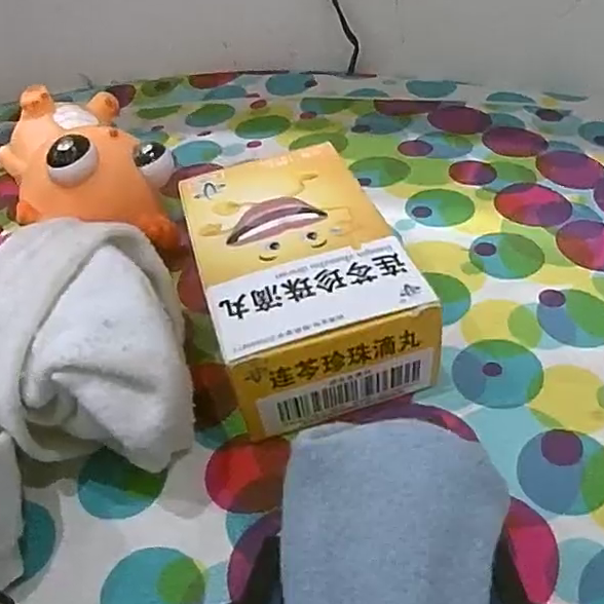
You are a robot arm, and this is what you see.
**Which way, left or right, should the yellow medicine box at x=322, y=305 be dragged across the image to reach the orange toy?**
Left.

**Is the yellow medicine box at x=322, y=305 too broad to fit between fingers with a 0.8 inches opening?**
Yes.

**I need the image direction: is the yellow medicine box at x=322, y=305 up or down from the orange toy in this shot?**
Down.

